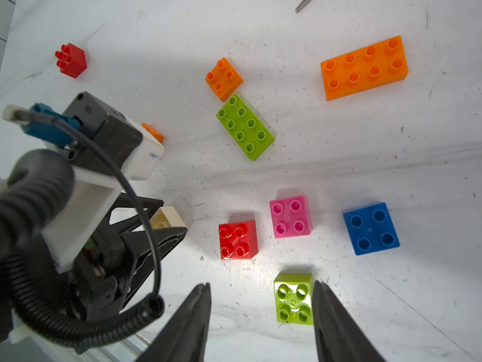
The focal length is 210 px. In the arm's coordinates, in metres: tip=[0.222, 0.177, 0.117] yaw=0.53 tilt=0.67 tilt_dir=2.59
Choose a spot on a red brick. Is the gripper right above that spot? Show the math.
Red brick: at (237, 238)
Where the gripper would land: (301, 249)
Error right in the image ≈ -0.057 m
Error up in the image ≈ 0.008 m
Image right, in the arm's axes = (cos(yaw), sin(yaw)) = (cos(0.53), sin(0.53)) = (0.863, 0.506)
Image up, in the arm's axes = (-sin(yaw), cos(yaw)) = (-0.506, 0.863)
Move = error right × image right + error up × image up = -0.057 × (0.863, 0.506) + 0.008 × (-0.506, 0.863) = (-0.053, -0.022) m
New position = tip + move = (0.222, 0.177) + (-0.053, -0.022) = (0.169, 0.155) m
Length of the move = √((-0.053)² + (-0.022)²) = 0.057 m
Lined up (within 0.02 m)? 0.057 ≥ 0.02, so no
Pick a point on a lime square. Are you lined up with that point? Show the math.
Lime square: at (293, 298)
Where the gripper would land: (301, 249)
Error right in the image ≈ -0.004 m
Error up in the image ≈ -0.034 m
Image right, in the arm's axes = (cos(yaw), sin(yaw)) = (cos(0.53), sin(0.53)) = (0.863, 0.506)
Image up, in the arm's axes = (-sin(yaw), cos(yaw)) = (-0.506, 0.863)
Move = error right × image right + error up × image up = -0.004 × (0.863, 0.506) + (-0.034) × (-0.506, 0.863) = (0.014, -0.031) m
New position = tip + move = (0.222, 0.177) + (0.014, -0.031) = (0.236, 0.146) m
Length of the move = √(0.014² + (-0.031)²) = 0.034 m
Lined up (within 0.02 m)? 0.034 ≥ 0.02, so no
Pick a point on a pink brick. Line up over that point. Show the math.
Pink brick: at (291, 215)
Where the gripper would land: (301, 249)
Error right in the image ≈ -0.005 m
Error up in the image ≈ 0.029 m
Image right, in the arm's axes = (cos(yaw), sin(yaw)) = (cos(0.53), sin(0.53)) = (0.863, 0.506)
Image up, in the arm's axes = (-sin(yaw), cos(yaw)) = (-0.506, 0.863)
Move = error right × image right + error up × image up = -0.005 × (0.863, 0.506) + 0.029 × (-0.506, 0.863) = (-0.019, 0.022) m
New position = tip + move = (0.222, 0.177) + (-0.019, 0.022) = (0.203, 0.199) m
Length of the move = √((-0.019)² + 0.022²) = 0.029 m
Lined up already (within 0.02 m)? 0.029 ≥ 0.02, so no
